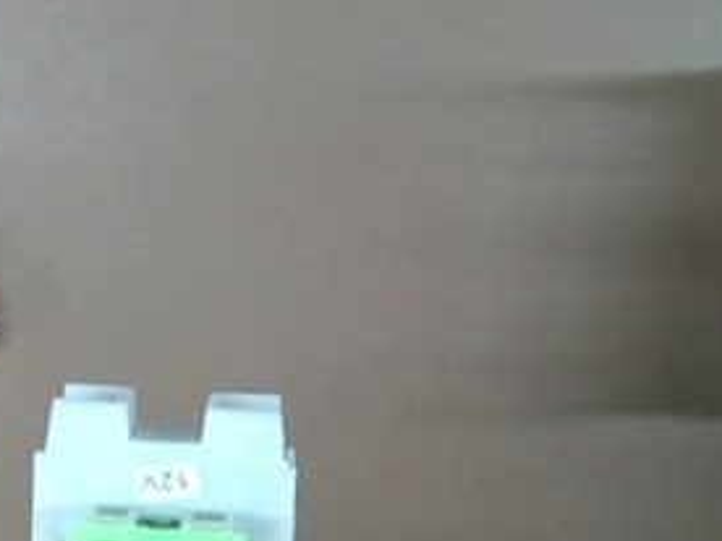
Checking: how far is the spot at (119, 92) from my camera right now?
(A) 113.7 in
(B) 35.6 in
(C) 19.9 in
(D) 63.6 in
(C) 19.9 in
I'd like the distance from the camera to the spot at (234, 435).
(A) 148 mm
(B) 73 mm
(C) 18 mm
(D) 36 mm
(A) 148 mm
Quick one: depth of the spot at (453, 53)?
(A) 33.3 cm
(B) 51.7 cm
(B) 51.7 cm
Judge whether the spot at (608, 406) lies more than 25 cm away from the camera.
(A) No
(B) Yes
(B) Yes
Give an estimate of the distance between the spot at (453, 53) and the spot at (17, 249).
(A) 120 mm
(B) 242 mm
(B) 242 mm
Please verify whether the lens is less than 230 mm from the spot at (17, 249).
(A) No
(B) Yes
(A) No
